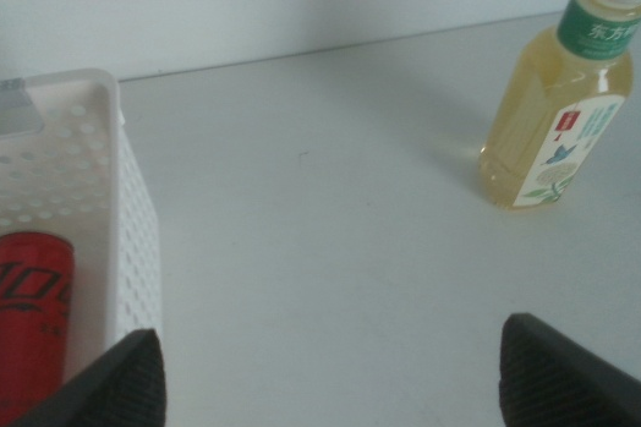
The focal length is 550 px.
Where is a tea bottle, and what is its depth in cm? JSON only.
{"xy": [559, 110], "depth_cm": 33.5}
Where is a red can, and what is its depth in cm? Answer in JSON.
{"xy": [9, 319], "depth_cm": 31.7}
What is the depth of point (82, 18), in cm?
45.6
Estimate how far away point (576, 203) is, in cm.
43.9
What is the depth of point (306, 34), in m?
0.510
